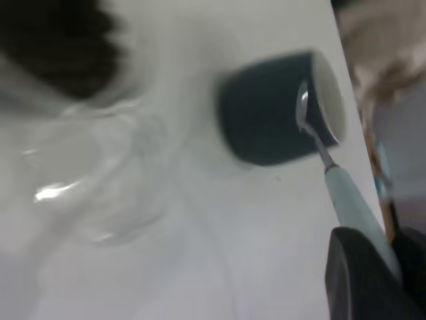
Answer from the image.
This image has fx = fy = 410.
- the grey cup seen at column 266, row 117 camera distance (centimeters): 32.9
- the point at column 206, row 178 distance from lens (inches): 12.6
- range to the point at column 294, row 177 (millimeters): 483
